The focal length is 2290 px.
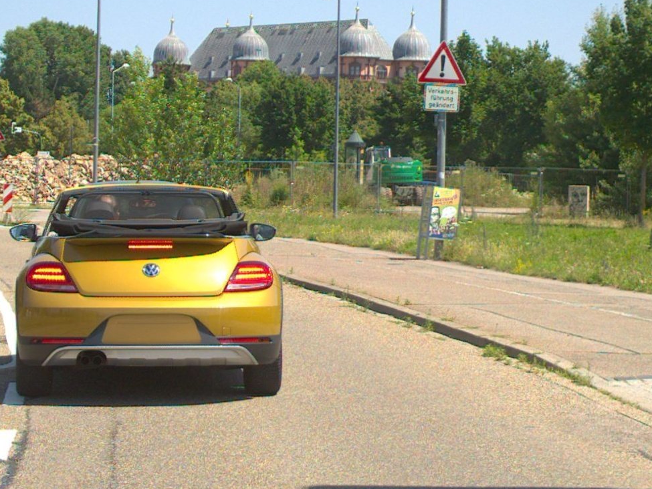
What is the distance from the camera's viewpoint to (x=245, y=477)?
11663 millimetres

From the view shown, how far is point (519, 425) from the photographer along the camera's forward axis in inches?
561

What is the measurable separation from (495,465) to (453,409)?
2822mm

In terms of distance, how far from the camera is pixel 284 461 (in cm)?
1236

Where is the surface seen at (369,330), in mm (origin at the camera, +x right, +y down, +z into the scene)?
(424, 830, 22294)

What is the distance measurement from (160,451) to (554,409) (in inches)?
137

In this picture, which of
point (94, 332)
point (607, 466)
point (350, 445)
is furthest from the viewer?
point (94, 332)

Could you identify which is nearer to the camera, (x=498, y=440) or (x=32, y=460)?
(x=32, y=460)

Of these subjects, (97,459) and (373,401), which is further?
(373,401)

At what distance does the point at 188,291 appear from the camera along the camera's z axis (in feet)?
47.1

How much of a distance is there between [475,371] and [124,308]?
4391 millimetres

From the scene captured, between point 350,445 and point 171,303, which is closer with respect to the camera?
point 350,445

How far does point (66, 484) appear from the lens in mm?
11311

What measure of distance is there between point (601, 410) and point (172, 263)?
3.08 meters

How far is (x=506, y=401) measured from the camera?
15687 millimetres

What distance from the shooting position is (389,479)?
11.6 m

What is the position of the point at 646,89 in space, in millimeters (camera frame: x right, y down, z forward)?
(9392, -4513, 67311)

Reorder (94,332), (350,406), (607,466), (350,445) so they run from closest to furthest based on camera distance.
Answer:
(607,466) → (350,445) → (94,332) → (350,406)

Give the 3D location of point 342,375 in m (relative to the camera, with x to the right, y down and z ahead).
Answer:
(0.13, 0.99, 17.54)

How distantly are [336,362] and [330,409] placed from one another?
12.9ft

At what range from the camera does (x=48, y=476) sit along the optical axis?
11729 millimetres

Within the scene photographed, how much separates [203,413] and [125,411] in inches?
20.0

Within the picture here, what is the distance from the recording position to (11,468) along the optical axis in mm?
12073
